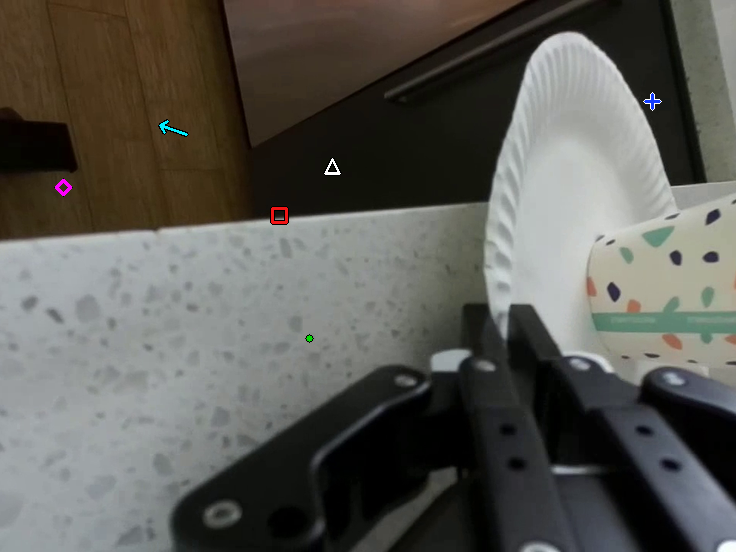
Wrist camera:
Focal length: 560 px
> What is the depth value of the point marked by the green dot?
13.4 centimeters
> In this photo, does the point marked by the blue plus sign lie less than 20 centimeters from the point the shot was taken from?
Nope
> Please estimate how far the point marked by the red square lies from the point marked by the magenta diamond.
34.1 centimeters
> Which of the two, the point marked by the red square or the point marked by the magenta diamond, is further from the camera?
The point marked by the red square
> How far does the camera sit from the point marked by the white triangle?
92.0 centimeters
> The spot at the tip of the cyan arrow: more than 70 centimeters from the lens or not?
Yep
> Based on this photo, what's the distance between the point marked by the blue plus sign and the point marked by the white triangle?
49.5 centimeters
